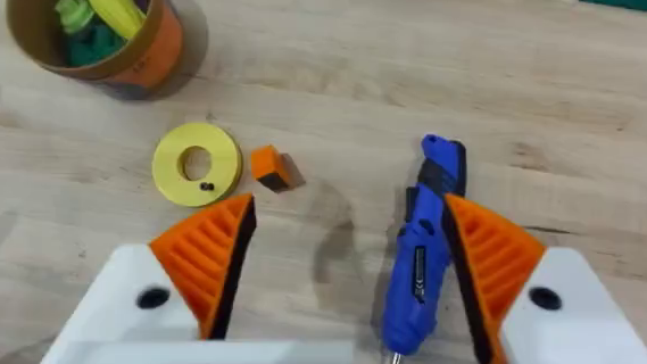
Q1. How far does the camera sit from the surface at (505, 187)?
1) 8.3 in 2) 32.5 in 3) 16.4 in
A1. 3) 16.4 in

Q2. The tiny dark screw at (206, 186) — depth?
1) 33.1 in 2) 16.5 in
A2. 2) 16.5 in

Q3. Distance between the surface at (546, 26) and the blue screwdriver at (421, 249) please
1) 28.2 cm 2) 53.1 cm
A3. 1) 28.2 cm

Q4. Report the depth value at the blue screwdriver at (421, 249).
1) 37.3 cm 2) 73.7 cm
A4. 1) 37.3 cm

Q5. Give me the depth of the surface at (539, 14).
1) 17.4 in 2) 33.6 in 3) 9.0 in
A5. 1) 17.4 in

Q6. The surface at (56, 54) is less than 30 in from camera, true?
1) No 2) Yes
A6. 2) Yes

